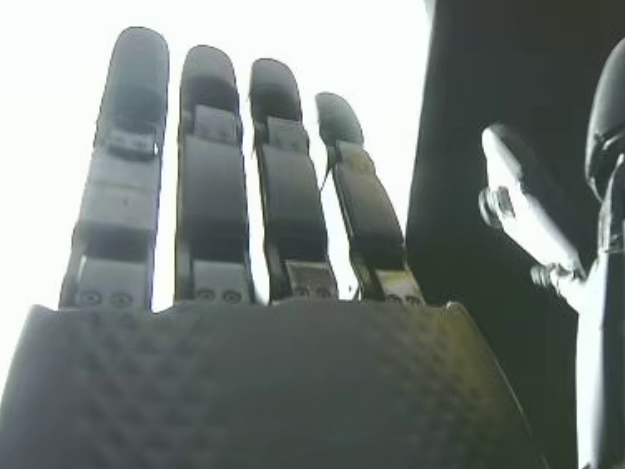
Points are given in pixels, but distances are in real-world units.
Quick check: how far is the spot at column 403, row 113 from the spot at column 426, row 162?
About 0.074 m, straight-line.
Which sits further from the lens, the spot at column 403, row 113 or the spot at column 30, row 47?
The spot at column 403, row 113, I'd say.
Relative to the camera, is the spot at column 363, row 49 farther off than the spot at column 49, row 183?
Yes.
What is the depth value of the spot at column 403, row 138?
Around 0.558 m.
